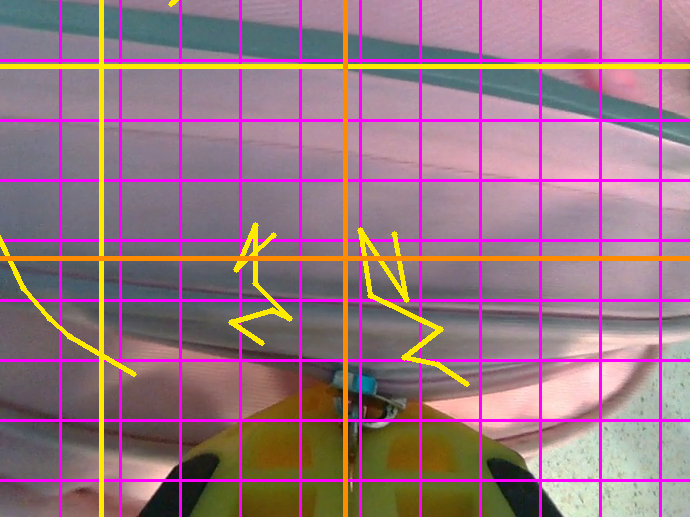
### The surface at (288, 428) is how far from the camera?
From the viewpoint of this photo, the surface at (288, 428) is 72 mm away.

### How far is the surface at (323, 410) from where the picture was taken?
The surface at (323, 410) is at a depth of 77 mm.

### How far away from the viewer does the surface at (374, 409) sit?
The distance from the camera to the surface at (374, 409) is 78 mm.

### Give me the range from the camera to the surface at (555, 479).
The range from the camera to the surface at (555, 479) is 280 mm.

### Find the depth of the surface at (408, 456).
The surface at (408, 456) is at a depth of 65 mm.

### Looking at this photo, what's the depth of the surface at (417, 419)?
From where the picture was taken, the surface at (417, 419) is about 74 mm away.

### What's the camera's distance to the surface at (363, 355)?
Measured from the camera, the surface at (363, 355) is 82 mm away.

